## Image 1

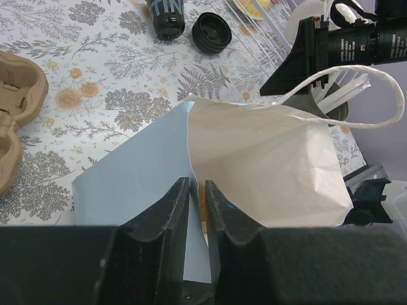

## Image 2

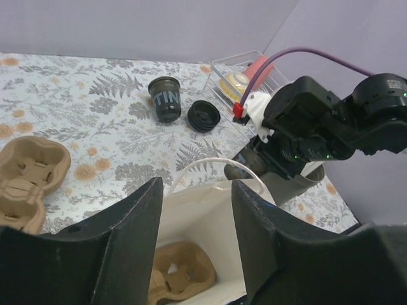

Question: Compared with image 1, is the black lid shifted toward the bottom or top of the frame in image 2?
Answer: bottom

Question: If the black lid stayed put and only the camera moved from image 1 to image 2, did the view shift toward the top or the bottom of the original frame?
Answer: the top

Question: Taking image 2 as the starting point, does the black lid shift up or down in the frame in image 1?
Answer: up

